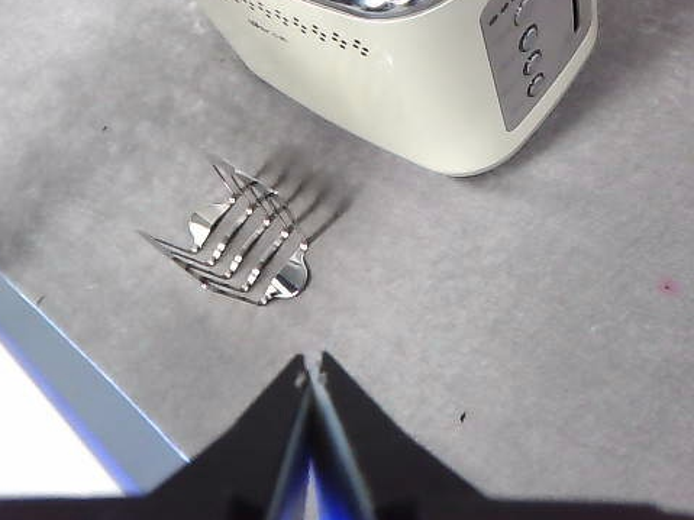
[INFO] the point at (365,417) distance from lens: 10.1 centimeters
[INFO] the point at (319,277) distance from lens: 44.2 centimeters
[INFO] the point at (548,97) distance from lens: 38.6 centimeters
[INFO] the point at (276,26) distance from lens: 35.4 centimeters
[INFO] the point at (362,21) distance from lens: 28.6 centimeters
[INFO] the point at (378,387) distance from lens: 40.3 centimeters
